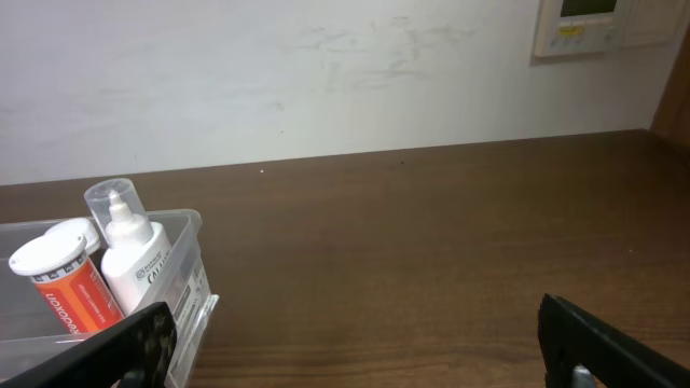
Is the fingertip distance to the white cap at pixel (51, 249) shorter than 0.09 m?
(a) Yes
(b) No
-> (b)
How far is the container at pixel (35, 341) from the end effector fingertips?
(a) 0.10 m
(b) 0.20 m
(c) 0.42 m
-> (b)
In which lateral direction, left or right, does the white bottle sit relative to the gripper?
(a) left
(b) right
-> (a)
Would the gripper still be short of the white bottle after advancing 0.2 m in the direction it points?
(a) Yes
(b) No
-> (b)
